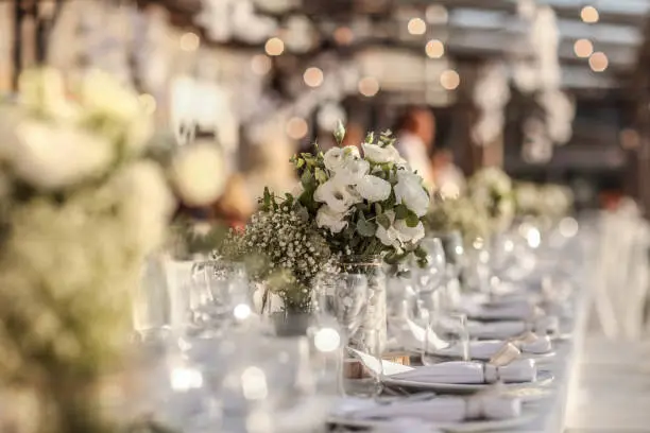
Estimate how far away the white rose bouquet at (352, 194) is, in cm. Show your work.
Edge pixels: (341, 125), (341, 257)
Actual size ≈ 20.0 cm
Apparent size = 257 − 125 = 132 px
Focal length ≈ 1960 px
Distance = focal length × actual size / apparent size = 1960 × 20.0 / 132 = 297.0 cm
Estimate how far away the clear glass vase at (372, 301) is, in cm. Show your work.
Edge pixels: (361, 255), (374, 354)
Actual size ≈ 14.7 cm
Apparent size = √((374 − 361)² + (354 − 255)²) = 100 px
Distance = focal length × actual size / apparent size = 1960 × 14.7 / 100 = 288.1 cm
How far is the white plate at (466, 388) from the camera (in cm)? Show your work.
Edge pixels: (386, 387), (554, 379)
Actual size ≈ 22.1 cm
Apparent size = √((554 − 386)² + (387 − 379)²) = 168 px
Distance = focal length × actual size / apparent size = 1960 × 22.1 / 168 = 257.8 cm
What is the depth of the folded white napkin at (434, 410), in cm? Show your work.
Edge pixels: (348, 413), (521, 405)
Actual size ≈ 21.1 cm
Apparent size = √((521 − 348)² + (413 − 405)²) = 173 px
Distance = focal length × actual size / apparent size = 1960 × 21.1 / 173 = 239.1 cm
